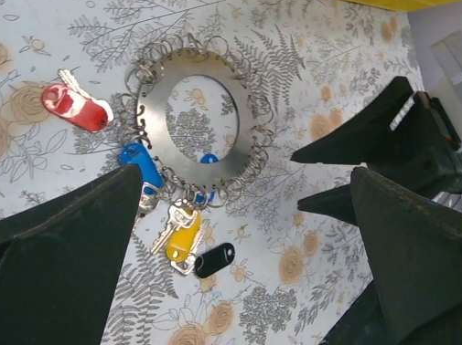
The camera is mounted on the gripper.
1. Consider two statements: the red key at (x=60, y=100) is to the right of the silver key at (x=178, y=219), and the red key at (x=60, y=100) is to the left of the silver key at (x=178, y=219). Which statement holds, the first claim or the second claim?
the second claim
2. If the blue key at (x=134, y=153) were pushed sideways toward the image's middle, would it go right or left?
right
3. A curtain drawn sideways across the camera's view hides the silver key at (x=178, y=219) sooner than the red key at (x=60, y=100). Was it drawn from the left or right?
right
